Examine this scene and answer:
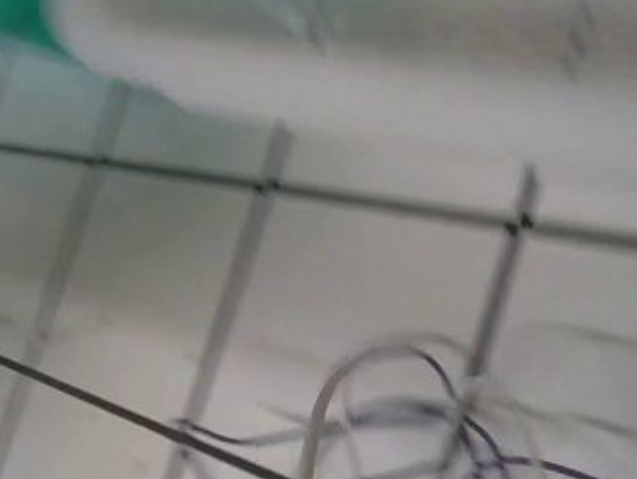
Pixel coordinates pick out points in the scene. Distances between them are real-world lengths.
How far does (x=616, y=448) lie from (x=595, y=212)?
68 mm

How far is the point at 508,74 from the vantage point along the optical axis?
0.458ft

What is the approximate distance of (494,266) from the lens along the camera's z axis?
23.8cm

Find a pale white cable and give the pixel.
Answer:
(308, 478)

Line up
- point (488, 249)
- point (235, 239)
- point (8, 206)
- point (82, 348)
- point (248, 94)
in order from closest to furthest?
point (248, 94), point (488, 249), point (235, 239), point (82, 348), point (8, 206)

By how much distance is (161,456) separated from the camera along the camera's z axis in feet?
0.918

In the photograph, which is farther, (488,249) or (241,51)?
(488,249)

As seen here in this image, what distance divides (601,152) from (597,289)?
0.336ft

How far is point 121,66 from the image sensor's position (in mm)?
197

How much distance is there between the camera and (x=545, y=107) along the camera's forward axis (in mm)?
133

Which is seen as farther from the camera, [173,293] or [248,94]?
[173,293]

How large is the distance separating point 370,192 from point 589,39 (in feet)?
0.270

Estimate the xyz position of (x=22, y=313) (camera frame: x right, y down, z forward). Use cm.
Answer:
(-13.7, 3.4, 34.6)

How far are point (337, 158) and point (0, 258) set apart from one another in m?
0.185

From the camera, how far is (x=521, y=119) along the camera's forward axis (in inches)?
5.32

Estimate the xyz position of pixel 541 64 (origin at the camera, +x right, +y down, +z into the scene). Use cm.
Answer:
(6.9, -5.4, 24.8)

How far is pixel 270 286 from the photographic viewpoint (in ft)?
0.917

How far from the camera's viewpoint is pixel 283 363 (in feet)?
0.873
